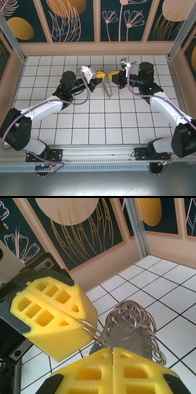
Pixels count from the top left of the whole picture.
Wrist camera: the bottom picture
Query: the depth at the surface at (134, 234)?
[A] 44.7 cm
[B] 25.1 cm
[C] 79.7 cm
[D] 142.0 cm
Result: C
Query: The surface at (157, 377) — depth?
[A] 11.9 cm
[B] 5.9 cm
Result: B
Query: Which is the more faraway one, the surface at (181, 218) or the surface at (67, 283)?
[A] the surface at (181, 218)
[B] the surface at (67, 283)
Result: A
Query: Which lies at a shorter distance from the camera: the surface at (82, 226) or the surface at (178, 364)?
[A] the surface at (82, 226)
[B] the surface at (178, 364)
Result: B
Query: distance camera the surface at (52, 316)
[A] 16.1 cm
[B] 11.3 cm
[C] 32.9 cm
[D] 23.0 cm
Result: B
